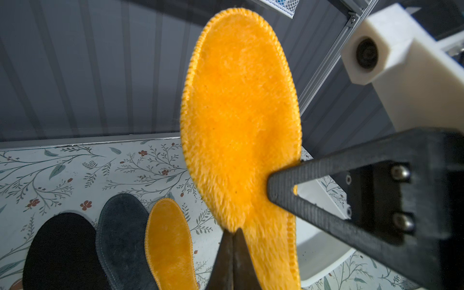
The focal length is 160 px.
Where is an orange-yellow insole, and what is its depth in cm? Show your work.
Position in the image: (168, 238)
Opposite edges: (145, 248), (191, 242)
Apparent size = √((191 - 145)² + (248 - 242)²) = 46 px
Physical size ≈ 7.6 cm
Depth = focal length · physical size / apparent size = 160 · 7.6 / 46 = 26.4 cm
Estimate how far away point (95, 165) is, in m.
0.344
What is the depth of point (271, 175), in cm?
10.0
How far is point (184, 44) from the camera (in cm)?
36.5
